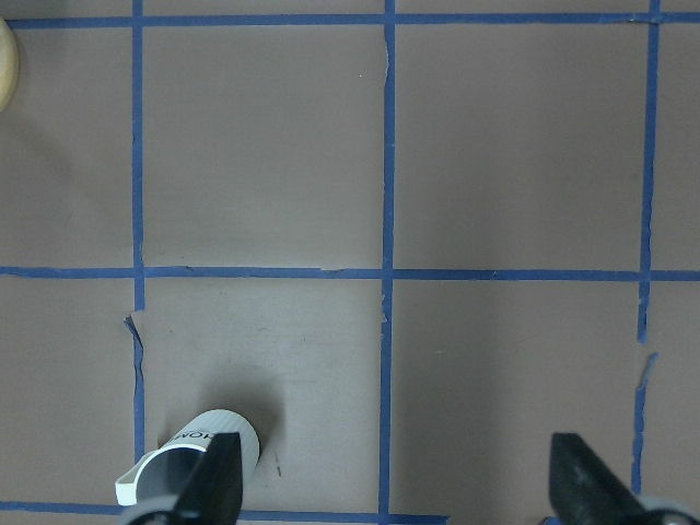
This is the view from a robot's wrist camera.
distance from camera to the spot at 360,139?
Its depth is about 47.9 centimeters.

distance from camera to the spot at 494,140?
Its depth is about 47.4 centimeters.

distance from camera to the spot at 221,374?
Its depth is about 49.5 centimeters.

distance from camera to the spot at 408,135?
Its depth is about 47.7 centimeters.

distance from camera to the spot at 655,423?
Its depth is about 48.0 centimeters.

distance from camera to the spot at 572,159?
Its depth is about 47.2 centimeters.

